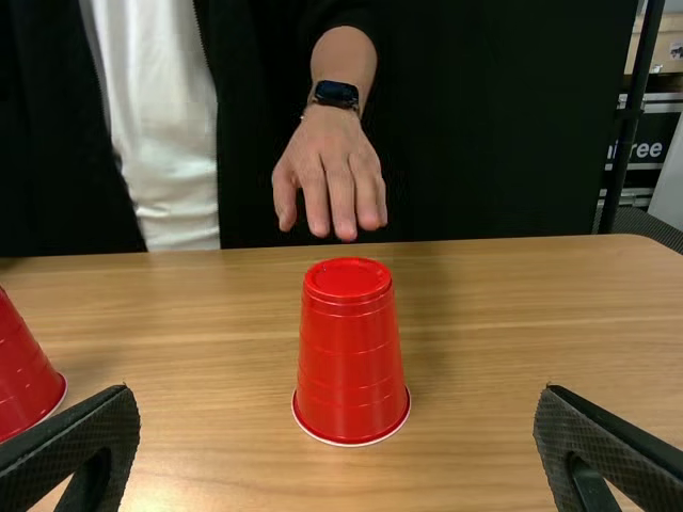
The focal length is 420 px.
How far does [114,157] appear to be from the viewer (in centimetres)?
62.4

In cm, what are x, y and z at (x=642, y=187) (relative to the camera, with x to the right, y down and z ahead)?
(173.1, -39.8, 229.9)

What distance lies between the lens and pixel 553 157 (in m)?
0.78

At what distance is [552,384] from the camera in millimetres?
350

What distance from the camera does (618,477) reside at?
6.7cm

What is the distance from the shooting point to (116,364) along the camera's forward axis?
1.310ft

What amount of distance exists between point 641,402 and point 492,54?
0.59 m

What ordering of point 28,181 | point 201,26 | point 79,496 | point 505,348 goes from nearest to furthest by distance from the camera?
point 79,496, point 505,348, point 201,26, point 28,181

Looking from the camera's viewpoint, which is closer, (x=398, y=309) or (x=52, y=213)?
(x=398, y=309)

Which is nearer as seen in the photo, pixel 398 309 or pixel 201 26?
pixel 398 309

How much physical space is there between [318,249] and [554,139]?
0.50 metres

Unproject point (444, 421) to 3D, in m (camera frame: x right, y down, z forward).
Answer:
(0.085, 0.127, 0.318)

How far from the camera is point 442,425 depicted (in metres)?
0.32

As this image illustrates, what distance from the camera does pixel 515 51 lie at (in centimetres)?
70.2

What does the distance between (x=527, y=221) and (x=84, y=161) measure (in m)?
0.80

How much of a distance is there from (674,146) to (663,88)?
31.6 cm

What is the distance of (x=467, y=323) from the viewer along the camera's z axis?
0.44 metres

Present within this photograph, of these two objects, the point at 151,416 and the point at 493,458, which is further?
the point at 151,416

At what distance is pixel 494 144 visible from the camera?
75.9 centimetres

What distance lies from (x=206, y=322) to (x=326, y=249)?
9.13 inches

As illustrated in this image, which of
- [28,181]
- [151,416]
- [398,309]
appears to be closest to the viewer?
[151,416]

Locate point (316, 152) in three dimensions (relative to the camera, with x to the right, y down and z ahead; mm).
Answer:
(-16, -91, 356)

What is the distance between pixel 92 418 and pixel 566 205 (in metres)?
0.91
